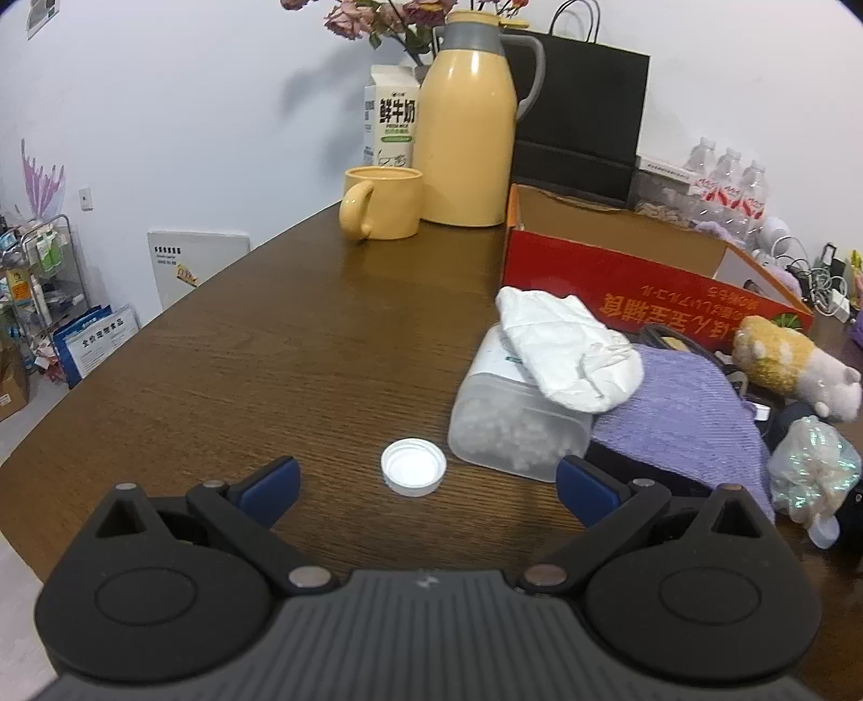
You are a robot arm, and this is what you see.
**What is the direct line distance between the purple pouch seen at column 685, row 416 and the red cardboard box seen at column 647, row 275?
A. 32.6 centimeters
B. 15.4 centimeters**
B.

**how wide the white bottle cap is?
A. 0.6 centimeters
B. 1.1 centimeters
C. 3.0 centimeters
D. 1.8 centimeters**
C.

**i need the depth for the yellow jug
A. 15.9 centimeters
B. 26.4 centimeters
C. 43.8 centimeters
D. 72.9 centimeters**
C.

**Which has more distance from the camera: the red cardboard box or the white cloth?
A. the red cardboard box
B. the white cloth**
A.

